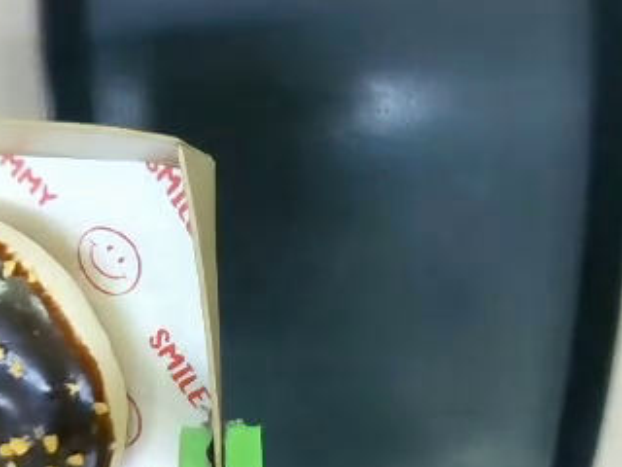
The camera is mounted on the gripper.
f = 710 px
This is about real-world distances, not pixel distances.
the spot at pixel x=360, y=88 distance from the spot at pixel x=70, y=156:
21.6 cm.
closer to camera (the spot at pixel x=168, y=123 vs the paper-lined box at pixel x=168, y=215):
The paper-lined box at pixel x=168, y=215.
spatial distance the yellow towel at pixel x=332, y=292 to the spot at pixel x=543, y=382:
Not in the image.
